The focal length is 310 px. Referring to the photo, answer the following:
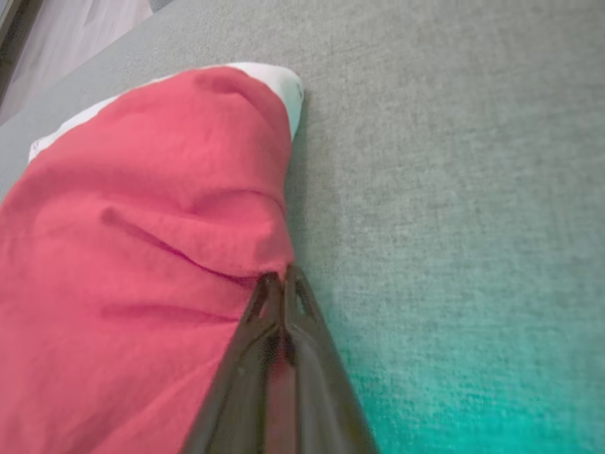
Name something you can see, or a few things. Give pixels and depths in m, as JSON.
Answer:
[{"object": "folded red garment", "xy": [126, 251], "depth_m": 0.102}, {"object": "grey cushion", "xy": [472, 189], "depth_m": 0.097}]

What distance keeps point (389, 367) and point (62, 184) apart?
132 millimetres

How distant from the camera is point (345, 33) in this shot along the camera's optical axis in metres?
0.14

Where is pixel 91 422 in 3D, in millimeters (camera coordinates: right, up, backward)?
(-66, -61, -86)

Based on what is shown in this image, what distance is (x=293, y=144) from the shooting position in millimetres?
129

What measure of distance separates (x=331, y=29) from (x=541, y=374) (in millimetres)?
148

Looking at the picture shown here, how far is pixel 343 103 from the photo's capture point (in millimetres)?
126

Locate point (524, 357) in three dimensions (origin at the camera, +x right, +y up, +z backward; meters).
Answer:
(0.057, -0.033, -0.079)

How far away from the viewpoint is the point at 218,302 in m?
0.10

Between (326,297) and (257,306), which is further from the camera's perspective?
(326,297)

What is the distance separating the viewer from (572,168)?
3.50 inches

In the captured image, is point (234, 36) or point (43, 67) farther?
point (43, 67)

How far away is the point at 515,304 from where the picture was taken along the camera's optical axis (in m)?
0.08

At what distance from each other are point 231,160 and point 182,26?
0.561 ft

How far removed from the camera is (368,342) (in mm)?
94

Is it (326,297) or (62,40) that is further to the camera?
(62,40)

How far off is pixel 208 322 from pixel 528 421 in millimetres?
91

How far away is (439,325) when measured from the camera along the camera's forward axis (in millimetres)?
89
